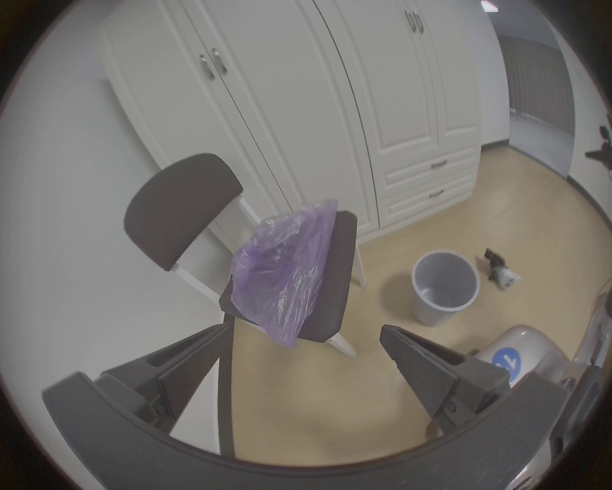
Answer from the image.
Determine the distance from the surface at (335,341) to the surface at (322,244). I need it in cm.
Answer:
24.3cm.
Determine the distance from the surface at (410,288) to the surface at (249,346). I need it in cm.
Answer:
86.2cm.
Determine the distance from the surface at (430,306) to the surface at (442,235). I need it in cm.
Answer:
60.1cm.
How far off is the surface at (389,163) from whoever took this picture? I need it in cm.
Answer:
64.8cm.
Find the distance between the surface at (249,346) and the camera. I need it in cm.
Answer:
77.1cm.
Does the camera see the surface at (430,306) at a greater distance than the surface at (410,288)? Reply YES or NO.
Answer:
NO.
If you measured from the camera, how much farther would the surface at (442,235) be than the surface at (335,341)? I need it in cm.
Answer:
40.0cm.
